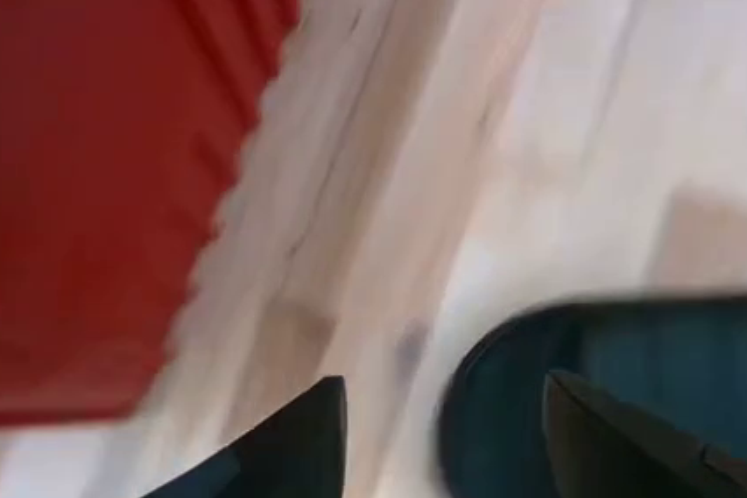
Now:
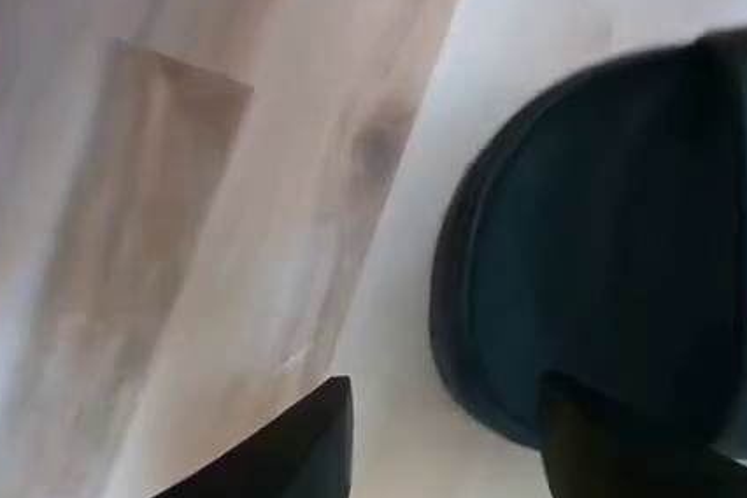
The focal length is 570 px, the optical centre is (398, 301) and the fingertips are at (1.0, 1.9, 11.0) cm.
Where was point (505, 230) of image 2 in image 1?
[472, 410]
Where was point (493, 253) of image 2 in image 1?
[466, 423]
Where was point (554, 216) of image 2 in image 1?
[500, 402]
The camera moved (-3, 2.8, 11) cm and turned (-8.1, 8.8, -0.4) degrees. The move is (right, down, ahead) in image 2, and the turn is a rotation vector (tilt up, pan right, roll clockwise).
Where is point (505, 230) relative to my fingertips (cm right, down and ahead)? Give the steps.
Same point in image 1: (472, 410)
Lens distortion: small
With the camera's turn undone = (472, 410) rotated by (8.1, -8.8, 0.4) degrees = (383, 328)
Parallax in x = 383 - 505 = -122 px
Pixels from centre = 383 - 398 = -15 px
Depth = (focal length * move right - pixels from centre * move ahead) / parallax = (570 * (-3) - (-15) * 11) / (-122) = (-1710 - (-165)) / (-122) = -1545 / (-122) = 12.7 cm
Right of the camera = (x - centre x) * depth / focal length = (505 - 398) * 12.7 / 570 = 2.4 cm
Down from the camera = (y - centre y) * depth / focal length = (230 - 301) * 12.7 / 570 = -1.6 cm
From the fingertips = (right, down, depth) - fingertips = (2.4, -1.6, 12.7) - (1.0, 1.9, 11.0) = (1.4, -3.5, 1.7) cm
If I closed now, would that point be between the fingertips? no
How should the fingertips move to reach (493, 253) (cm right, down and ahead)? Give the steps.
Same point in image 1: (466, 423)
Lens distortion: small
With the camera's turn undone = (466, 423) rotated by (8.1, -8.8, 0.4) degrees = (377, 340)
Parallax in x = 377 - 493 = -116 px
Pixels from centre = 377 - 398 = -21 px
Depth = (focal length * move right - pixels from centre * move ahead) / parallax = (570 * (-3) - (-21) * 11) / (-116) = (-1710 - (-231)) / (-116) = -1479 / (-116) = 12.8 cm
Right of the camera = (x - centre x) * depth / focal length = (493 - 398) * 12.8 / 570 = 2.1 cm
Down from the camera = (y - centre y) * depth / focal length = (253 - 301) * 12.8 / 570 = -1.1 cm
From the fingertips = (right, down, depth) - fingertips = (2.1, -1.1, 12.8) - (1.0, 1.9, 11.0) = (1.1, -3.0, 1.8) cm
If I closed now, would that point be between the fingertips? no
